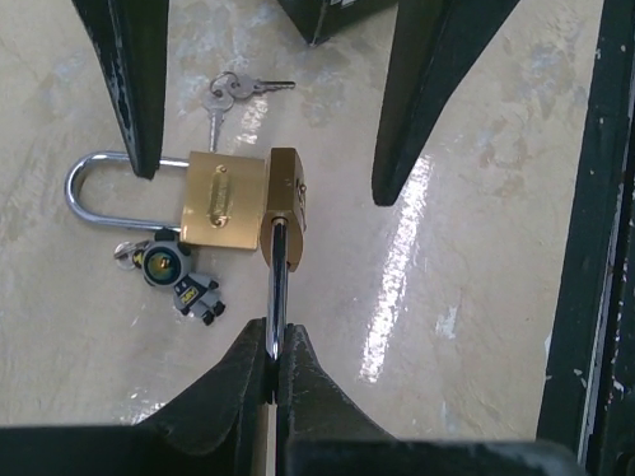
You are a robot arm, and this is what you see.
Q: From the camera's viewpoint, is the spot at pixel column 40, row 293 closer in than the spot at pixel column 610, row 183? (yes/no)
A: yes
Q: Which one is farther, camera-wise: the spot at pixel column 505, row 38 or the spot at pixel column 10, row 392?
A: the spot at pixel column 505, row 38
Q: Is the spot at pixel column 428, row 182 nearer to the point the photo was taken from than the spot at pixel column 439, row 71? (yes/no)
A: no
